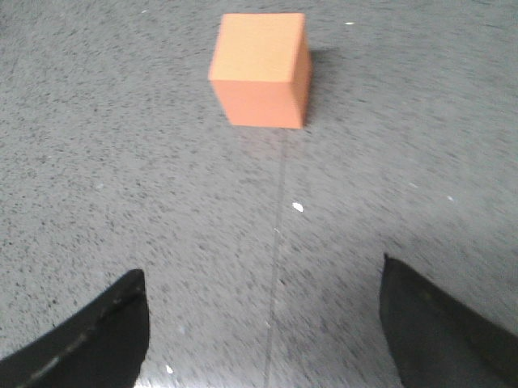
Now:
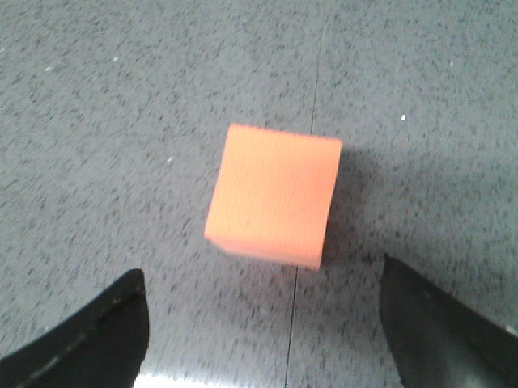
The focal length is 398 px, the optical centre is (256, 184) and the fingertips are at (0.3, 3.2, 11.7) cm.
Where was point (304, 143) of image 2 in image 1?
[276, 18]
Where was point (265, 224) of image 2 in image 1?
[253, 68]
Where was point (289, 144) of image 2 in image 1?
[265, 19]
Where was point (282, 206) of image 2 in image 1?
[264, 56]
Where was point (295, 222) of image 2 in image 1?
[274, 65]
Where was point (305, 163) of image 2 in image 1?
[278, 29]
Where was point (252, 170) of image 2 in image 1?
[241, 37]
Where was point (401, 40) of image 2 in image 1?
out of view
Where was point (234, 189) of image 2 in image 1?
[230, 50]
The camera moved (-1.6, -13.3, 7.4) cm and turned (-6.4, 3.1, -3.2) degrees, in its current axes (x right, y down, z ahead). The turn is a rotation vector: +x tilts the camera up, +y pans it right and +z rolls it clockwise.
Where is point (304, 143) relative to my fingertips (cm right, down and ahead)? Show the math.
In image 1: (276, 18)
Lens distortion: small
With the camera's turn undone = (276, 18) rotated by (6.4, -3.1, 3.2) degrees = (266, -36)
Parallax in y = -36 − 143 = -179 px
Pixels from centre = -36 − 184 = -220 px
Depth = (focal length × move down − pixels from centre × move ahead) / parallax = (398 × (-13.3) − (-220) × 7.4) / (-179) = (-5293.4 − (-1628)) / (-179) = -3665.4 / (-179) = 20.5 cm
Right of the camera = (x − centre x) × depth / focal length = (304 − 256) × 20.5 / 398 = 2.5 cm
Down from the camera = (y − centre y) × depth / focal length = (143 − 184) × 20.5 / 398 = -2.1 cm
Offset = (right, down, depth) − fingertips = (2.5, -2.1, 20.5) − (0.3, 3.2, 11.7) = (2.2, -5.3, 8.8) cm
Is that point where the fingertips would close? no
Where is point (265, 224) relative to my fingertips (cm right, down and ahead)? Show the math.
In image 1: (253, 68)
Lens distortion: small
With the camera's turn undone = (253, 68) rotated by (6.4, -3.1, 3.2) degrees = (239, 17)
Parallax in y = 17 − 224 = -207 px
Pixels from centre = 17 − 184 = -167 px
Depth = (focal length × move down − pixels from centre × move ahead) / parallax = (398 × (-13.3) − (-167) × 7.4) / (-207) = (-5293.4 − (-1235.8)) / (-207) = -4057.6 / (-207) = 19.6 cm
Right of the camera = (x − centre x) × depth / focal length = (265 − 256) × 19.6 / 398 = 0.4 cm
Down from the camera = (y − centre y) × depth / focal length = (224 − 184) × 19.6 / 398 = 2.0 cm
Offset = (right, down, depth) − fingertips = (0.4, 2.0, 19.6) − (0.3, 3.2, 11.7) = (0.1, -1.2, 7.9) cm
Is that point where the fingertips would close? no
